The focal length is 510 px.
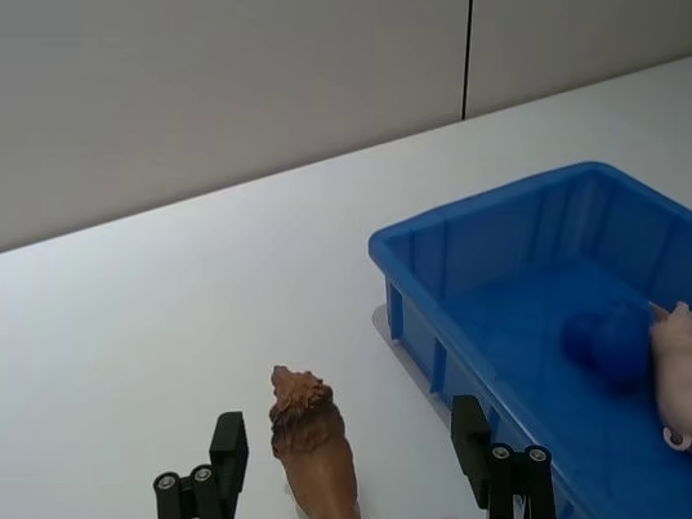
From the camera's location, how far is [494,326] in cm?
32.2

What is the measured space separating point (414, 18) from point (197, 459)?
1.380 ft

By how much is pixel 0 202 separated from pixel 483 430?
41.7 cm

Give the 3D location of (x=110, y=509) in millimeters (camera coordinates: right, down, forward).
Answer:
(-118, 125, 250)

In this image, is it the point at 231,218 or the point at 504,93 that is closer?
the point at 231,218

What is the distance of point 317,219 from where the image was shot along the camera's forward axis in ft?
1.415

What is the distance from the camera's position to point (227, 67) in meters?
0.427

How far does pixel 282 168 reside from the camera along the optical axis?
19.86 inches

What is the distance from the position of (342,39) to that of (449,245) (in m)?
0.251

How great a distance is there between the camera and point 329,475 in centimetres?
20.3

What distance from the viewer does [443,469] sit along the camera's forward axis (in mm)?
259

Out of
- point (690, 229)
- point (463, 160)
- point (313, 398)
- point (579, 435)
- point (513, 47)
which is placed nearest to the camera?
point (313, 398)

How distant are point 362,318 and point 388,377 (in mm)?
51

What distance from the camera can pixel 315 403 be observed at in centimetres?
21.0

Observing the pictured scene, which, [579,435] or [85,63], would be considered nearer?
[579,435]

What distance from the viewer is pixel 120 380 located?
0.311m

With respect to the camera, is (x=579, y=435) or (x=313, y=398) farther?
(x=579, y=435)

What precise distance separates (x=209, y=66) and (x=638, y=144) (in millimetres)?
411

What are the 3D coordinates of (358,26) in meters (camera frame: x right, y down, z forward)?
(0.012, -0.213, 0.459)

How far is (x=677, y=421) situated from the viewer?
245mm

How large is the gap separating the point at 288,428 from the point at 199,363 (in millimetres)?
131

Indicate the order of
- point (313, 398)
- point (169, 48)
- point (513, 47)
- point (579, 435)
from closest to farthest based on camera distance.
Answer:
point (313, 398), point (579, 435), point (169, 48), point (513, 47)

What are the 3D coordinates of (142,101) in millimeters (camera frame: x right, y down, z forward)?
(-168, -131, 410)
